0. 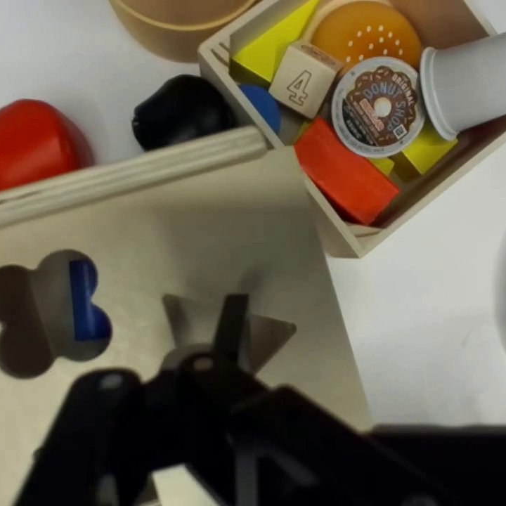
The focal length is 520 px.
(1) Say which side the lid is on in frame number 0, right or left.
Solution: right
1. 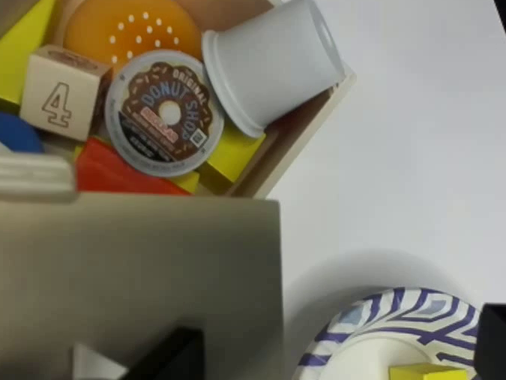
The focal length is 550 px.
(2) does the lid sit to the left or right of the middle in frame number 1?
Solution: left
